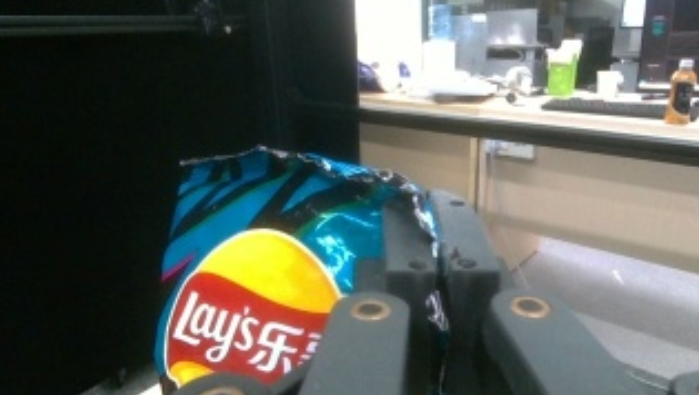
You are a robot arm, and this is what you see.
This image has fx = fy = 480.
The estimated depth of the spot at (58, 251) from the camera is 47.5 in.
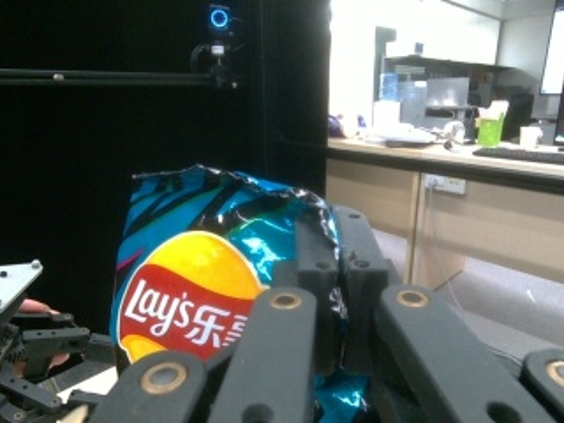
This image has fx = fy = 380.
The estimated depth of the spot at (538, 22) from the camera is 141.0 in.
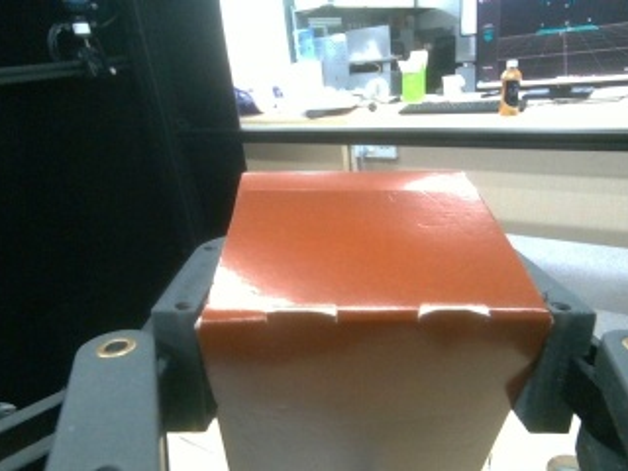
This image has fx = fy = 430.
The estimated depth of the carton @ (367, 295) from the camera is 2.7 in.
